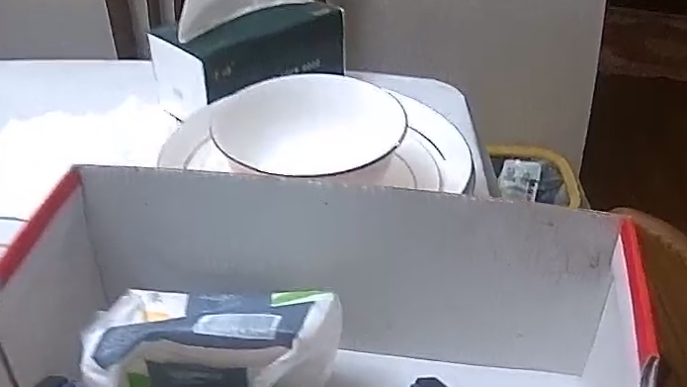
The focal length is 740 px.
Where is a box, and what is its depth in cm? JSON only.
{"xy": [258, 45], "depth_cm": 58.1}
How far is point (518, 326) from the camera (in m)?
0.357
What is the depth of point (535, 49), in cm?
128.6
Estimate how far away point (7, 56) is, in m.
1.538
